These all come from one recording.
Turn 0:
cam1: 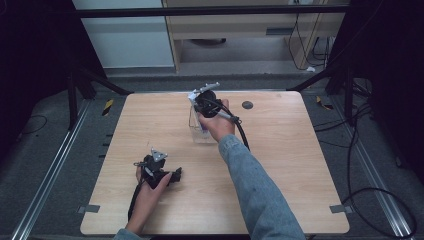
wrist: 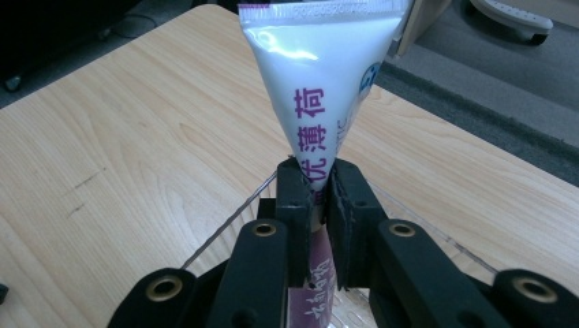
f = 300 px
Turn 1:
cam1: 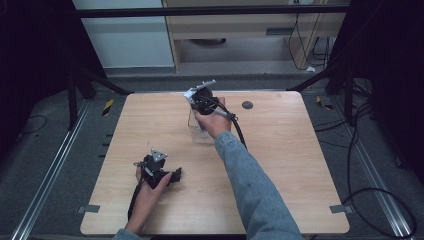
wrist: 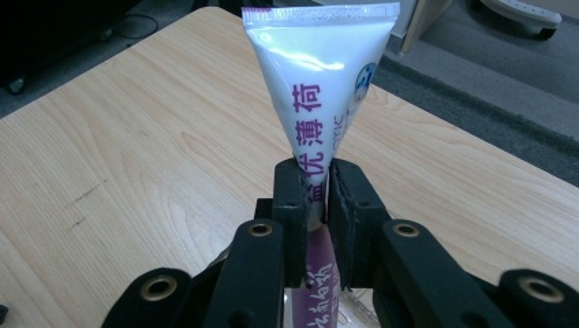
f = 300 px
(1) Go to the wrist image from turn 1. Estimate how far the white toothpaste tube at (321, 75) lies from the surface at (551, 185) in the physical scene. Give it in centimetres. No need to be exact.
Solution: About 30 cm.
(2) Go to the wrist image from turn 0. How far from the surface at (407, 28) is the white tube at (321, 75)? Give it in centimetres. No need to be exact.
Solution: About 132 cm.
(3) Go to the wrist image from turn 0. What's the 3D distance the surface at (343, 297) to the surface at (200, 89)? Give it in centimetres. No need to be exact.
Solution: About 26 cm.
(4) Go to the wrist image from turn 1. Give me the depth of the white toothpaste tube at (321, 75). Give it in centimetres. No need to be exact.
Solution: About 8 cm.
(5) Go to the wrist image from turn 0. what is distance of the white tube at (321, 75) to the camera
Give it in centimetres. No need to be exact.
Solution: About 7 cm.
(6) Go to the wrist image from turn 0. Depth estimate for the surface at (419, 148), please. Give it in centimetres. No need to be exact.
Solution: About 29 cm.
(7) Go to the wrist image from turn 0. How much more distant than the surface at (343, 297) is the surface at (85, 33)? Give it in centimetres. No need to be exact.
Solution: About 106 cm.
